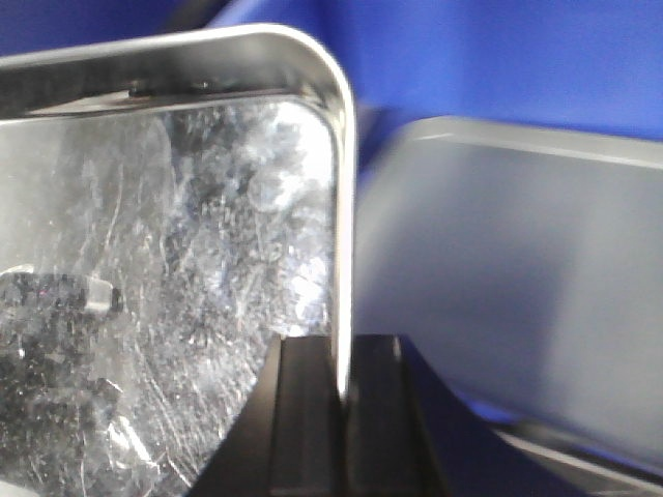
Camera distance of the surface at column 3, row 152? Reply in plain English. 20.2 cm or so.
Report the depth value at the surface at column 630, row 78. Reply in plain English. I'd estimate 33.2 cm.
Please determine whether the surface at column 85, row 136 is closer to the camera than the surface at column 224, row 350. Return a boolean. False
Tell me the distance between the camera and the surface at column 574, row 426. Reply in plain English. Somewhere near 26.7 cm.
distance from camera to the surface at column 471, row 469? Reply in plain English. Looks like 6.6 cm.
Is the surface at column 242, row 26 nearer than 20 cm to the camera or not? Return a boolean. True
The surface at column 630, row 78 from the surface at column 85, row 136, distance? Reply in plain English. Close to 32.3 cm.
